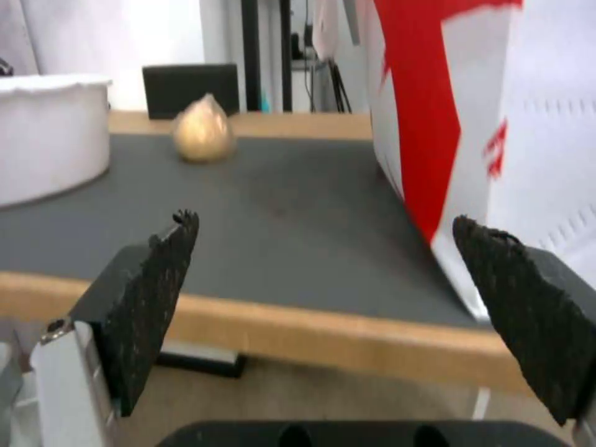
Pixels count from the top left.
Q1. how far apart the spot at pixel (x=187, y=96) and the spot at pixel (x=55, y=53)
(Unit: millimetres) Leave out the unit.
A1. 497

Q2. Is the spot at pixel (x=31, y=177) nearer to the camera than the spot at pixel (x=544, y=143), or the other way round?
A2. spot at pixel (x=544, y=143)

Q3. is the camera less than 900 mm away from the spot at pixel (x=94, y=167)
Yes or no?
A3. yes

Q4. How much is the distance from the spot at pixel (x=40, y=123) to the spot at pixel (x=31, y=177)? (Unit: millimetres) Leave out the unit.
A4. 48

